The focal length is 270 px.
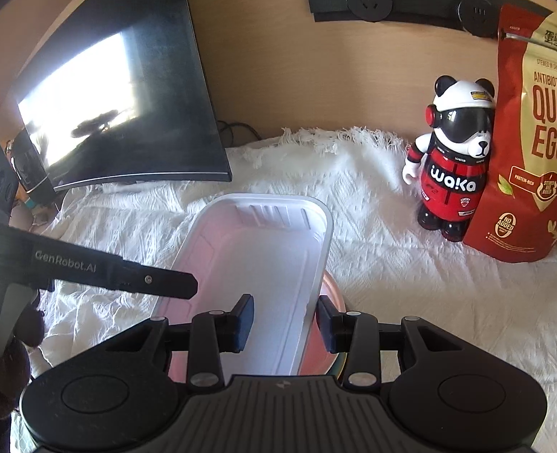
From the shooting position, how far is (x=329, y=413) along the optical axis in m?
0.04

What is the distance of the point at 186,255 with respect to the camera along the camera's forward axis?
188 millimetres

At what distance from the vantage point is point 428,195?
0.34 metres

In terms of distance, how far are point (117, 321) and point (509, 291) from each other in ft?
2.00

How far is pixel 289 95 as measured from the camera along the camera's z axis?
1.417 ft

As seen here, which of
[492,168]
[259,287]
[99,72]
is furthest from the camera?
[99,72]

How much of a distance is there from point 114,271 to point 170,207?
13.77 inches

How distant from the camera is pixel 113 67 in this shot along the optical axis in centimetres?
35.1

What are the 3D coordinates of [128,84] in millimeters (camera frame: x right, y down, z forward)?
(-261, -250, 368)

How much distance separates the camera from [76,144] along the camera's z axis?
20.41 inches

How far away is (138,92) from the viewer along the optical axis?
1.222 feet

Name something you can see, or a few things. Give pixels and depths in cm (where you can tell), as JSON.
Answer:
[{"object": "white textured cloth", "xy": [388, 282], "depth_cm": 34.3}, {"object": "dark monitor", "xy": [119, 113], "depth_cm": 41.7}, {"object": "white rectangular plastic tray", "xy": [259, 254], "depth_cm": 20.0}, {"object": "red bowl", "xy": [331, 293]}]

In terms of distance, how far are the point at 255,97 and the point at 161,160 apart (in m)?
0.21

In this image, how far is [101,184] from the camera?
595 millimetres

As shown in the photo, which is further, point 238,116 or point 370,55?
point 238,116

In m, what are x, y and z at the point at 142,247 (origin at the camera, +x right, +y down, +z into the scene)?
(-0.242, 0.034, 0.436)

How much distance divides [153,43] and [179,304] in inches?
14.89

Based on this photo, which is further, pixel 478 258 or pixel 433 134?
pixel 478 258
